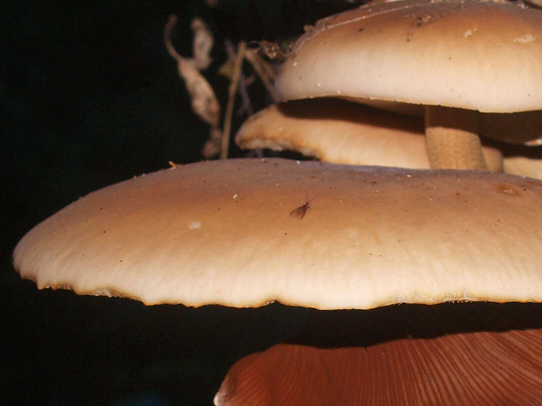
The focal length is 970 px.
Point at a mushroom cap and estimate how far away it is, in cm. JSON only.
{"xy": [337, 240], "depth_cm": 14.5}
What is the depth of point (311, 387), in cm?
19.6
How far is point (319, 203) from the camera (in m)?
0.151
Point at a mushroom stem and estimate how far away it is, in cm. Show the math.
Location: (452, 139)
Endpoints: (430, 105), (474, 169)
Apparent size = sqrt((474 - 430)^2 + (169 - 105)^2) = 78 px
Physical size: about 1.6 cm
Distance from the camera = focal length * physical size / apparent size = 970 * 1.6 / 78 = 19.9 cm
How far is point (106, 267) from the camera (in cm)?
14.8
